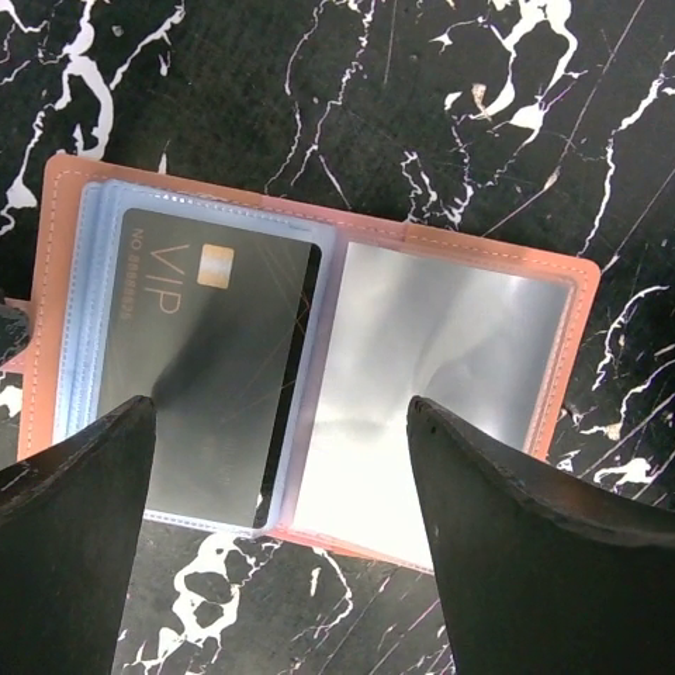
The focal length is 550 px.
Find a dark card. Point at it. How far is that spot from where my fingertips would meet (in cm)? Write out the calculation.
Where the fingertips would meet: pixel (283, 415), depth ≈ 14.9 cm
Dark card: pixel (210, 298), depth ≈ 15.1 cm
Forward = object depth − fingertip depth = 15.1 − 14.9 = 0.2 cm
Right of the fingertips ≈ -2.0 cm
Down from the fingertips ≈ -3.2 cm
Straight-line distance = √(forward² + right² + down²) = √(0.2² + (-2.0)² + (-3.2)²) = 3.8 cm
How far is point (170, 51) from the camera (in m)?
0.15
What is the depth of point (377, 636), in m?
0.20
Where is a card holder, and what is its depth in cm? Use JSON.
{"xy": [401, 287], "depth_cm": 15.1}
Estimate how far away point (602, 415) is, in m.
0.18
